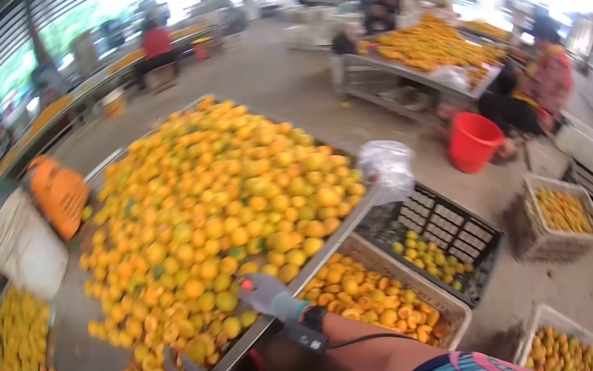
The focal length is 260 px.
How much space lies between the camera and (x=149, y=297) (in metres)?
0.55

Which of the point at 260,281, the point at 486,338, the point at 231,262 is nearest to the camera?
the point at 260,281

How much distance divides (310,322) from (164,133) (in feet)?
2.83

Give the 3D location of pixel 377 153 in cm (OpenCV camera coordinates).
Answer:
(23.4, -9.7, 74.4)

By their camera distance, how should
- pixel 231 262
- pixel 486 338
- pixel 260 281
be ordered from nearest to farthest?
pixel 260 281 < pixel 231 262 < pixel 486 338

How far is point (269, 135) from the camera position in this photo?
2.672 ft

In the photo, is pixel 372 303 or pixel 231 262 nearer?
pixel 231 262

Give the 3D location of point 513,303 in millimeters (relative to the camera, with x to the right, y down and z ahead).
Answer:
(921, 501, 759)

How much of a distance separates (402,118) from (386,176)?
1.17 meters

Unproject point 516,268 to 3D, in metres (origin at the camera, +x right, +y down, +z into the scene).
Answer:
(0.985, 0.365, 0.835)

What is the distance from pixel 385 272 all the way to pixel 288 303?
0.45m

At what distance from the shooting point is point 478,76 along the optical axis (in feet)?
4.37

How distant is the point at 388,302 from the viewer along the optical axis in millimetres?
683

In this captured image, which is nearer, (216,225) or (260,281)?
(260,281)

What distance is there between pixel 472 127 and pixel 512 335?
1036 millimetres

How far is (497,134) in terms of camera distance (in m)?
1.12

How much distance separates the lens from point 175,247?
1.942ft

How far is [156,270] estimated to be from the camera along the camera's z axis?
56.9cm

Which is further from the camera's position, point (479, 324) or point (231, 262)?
point (479, 324)

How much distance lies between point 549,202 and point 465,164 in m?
0.53

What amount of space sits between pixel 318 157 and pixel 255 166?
181 millimetres

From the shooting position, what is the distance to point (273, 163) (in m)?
0.76

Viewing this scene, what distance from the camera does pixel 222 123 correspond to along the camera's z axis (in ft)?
2.96
